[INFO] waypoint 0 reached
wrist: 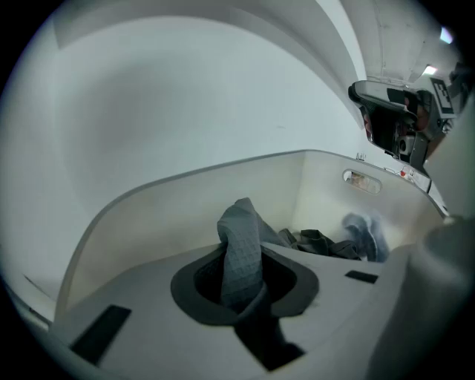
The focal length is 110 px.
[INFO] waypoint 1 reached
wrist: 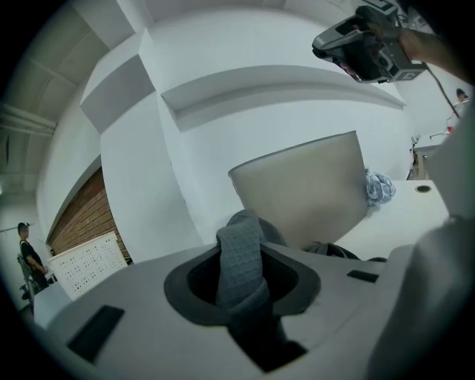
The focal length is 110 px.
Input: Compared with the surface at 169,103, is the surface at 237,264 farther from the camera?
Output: no
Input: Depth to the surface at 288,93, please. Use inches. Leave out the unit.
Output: 21.7
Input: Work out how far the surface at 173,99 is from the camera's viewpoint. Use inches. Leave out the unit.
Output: 16.6
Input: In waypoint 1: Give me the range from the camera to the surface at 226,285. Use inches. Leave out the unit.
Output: 2.8
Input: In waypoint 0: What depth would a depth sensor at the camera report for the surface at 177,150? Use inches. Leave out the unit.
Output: 7.7
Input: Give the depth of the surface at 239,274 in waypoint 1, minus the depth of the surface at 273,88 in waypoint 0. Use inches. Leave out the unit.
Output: -6.9
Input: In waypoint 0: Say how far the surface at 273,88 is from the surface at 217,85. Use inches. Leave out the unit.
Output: 6.9
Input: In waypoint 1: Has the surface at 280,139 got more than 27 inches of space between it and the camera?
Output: no
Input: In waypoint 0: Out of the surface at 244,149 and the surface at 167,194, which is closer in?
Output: surface at 167,194
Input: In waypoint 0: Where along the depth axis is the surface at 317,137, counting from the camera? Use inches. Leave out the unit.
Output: 19.0
